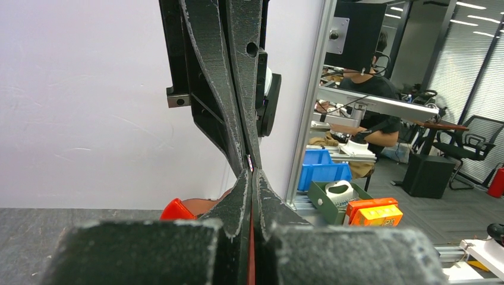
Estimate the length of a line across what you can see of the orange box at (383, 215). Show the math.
Physical size ≈ 14.1 cm
Opposite edges: (355, 215), (402, 216)
Size in the image = √((402 − 355)² + (216 − 215)²) = 47 px
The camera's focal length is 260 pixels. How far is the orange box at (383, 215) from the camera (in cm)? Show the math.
Depth = focal length × physical size ÷ size in the image = 260 × 14.1 ÷ 47 = 78.0 cm
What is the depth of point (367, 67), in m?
0.869
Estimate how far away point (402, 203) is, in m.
2.640
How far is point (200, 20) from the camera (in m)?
0.150
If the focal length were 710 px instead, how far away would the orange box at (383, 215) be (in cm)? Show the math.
Depth = focal length × physical size ÷ size in the image = 710 × 14.1 ÷ 47 = 213.0 cm
